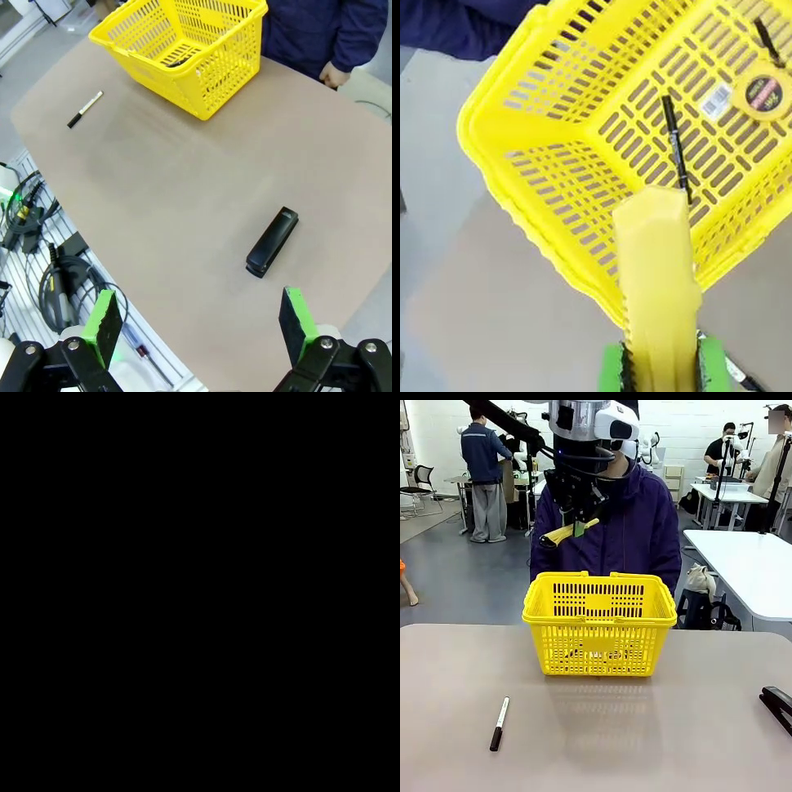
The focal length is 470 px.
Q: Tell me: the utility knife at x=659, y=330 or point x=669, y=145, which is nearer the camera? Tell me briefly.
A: The utility knife at x=659, y=330 sits closer.
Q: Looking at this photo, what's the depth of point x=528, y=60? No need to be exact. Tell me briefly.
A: Estimated at 411 mm.
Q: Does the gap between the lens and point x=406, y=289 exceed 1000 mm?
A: yes
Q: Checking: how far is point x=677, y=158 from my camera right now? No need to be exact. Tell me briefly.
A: I'd estimate 526 mm.
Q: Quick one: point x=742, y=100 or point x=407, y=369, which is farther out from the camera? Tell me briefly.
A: The farther one is point x=407, y=369.
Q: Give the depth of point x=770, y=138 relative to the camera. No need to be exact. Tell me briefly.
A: It's roughly 489 mm from the lens.
